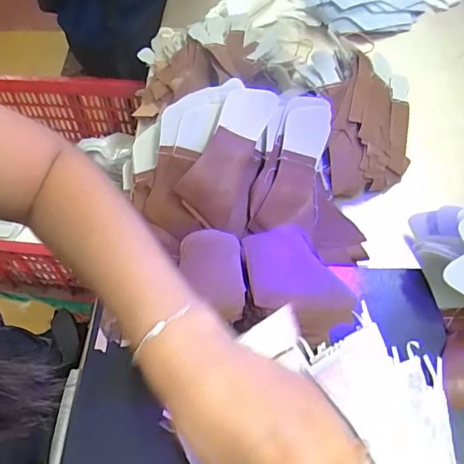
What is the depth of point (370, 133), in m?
0.505
